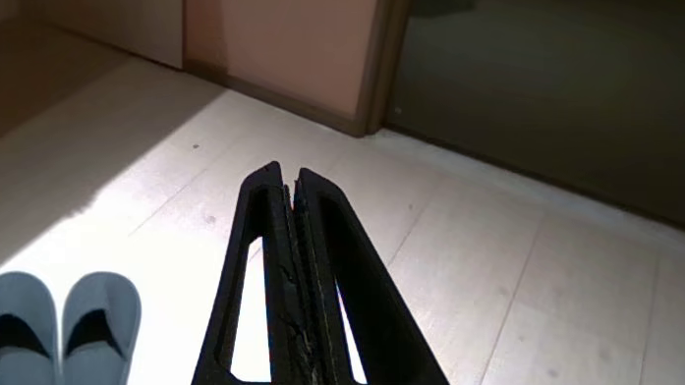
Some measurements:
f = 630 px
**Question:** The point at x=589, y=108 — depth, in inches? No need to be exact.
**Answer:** Estimated at 48 in.

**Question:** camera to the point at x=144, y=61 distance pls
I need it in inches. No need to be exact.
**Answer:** Roughly 59 in from the viewpoint.

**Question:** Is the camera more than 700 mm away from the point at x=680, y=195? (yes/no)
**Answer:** yes

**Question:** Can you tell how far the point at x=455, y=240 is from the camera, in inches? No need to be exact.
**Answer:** Looks like 46 in.

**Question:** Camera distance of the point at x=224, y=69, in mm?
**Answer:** It's roughly 1448 mm from the lens.

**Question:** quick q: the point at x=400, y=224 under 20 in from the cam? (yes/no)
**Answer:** no

